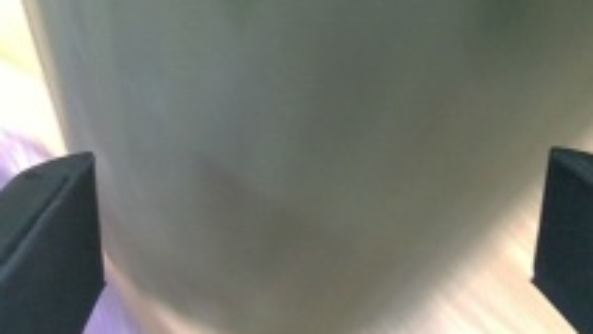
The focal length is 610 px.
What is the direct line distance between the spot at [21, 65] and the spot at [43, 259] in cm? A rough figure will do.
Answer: 21 centimeters
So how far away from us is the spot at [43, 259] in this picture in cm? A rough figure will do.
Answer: 8 centimeters
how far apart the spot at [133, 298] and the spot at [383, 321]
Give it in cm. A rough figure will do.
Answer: 8 centimeters
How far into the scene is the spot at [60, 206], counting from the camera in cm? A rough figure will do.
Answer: 8 centimeters
